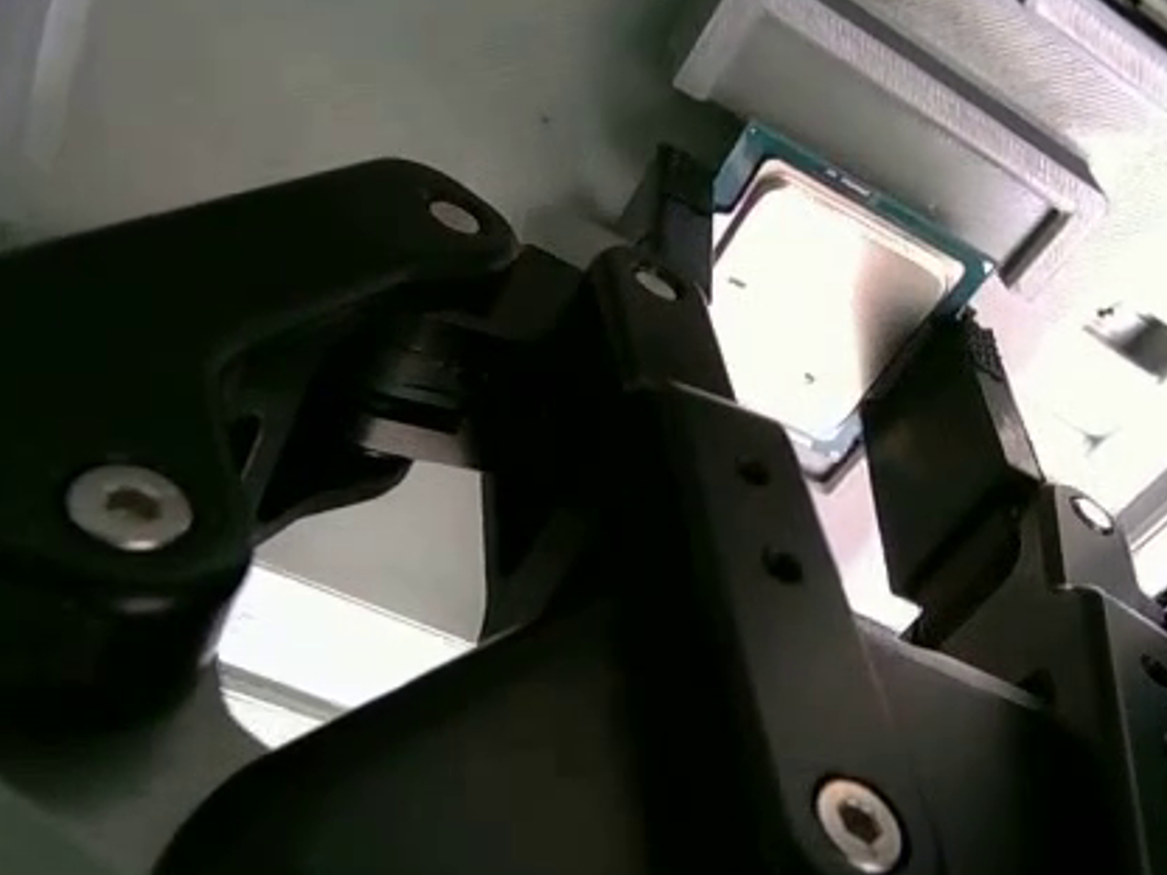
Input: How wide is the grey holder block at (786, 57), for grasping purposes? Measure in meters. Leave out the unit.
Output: 0.017
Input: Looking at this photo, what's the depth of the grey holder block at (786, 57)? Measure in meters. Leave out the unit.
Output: 0.136
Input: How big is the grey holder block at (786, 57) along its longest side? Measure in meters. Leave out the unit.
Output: 0.058
